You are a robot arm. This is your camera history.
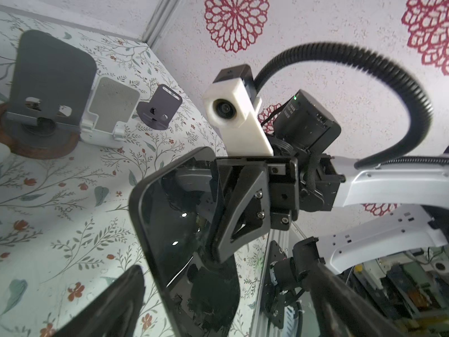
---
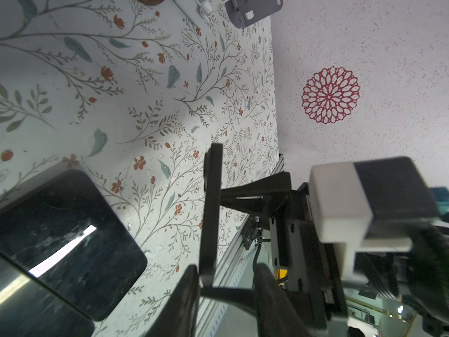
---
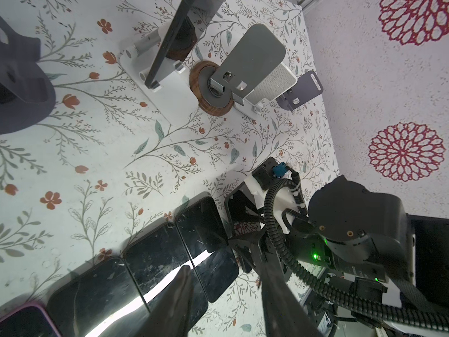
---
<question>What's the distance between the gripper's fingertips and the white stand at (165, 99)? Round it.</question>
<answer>26 cm</answer>
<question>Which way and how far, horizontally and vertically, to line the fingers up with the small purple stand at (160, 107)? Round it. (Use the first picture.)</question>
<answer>15 cm left / 1 cm up</answer>
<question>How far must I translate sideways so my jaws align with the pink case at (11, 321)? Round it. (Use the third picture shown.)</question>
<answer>19 cm left</answer>
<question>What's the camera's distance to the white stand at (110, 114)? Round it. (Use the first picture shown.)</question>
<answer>32 cm</answer>
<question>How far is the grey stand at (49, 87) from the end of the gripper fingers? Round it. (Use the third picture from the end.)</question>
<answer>29 cm</answer>
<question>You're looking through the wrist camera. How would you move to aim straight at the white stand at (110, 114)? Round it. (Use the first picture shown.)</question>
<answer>20 cm left / 2 cm up</answer>
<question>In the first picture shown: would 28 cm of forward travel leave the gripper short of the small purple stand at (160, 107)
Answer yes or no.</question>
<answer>yes</answer>
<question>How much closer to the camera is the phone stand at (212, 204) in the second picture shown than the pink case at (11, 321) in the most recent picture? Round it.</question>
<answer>8 cm</answer>
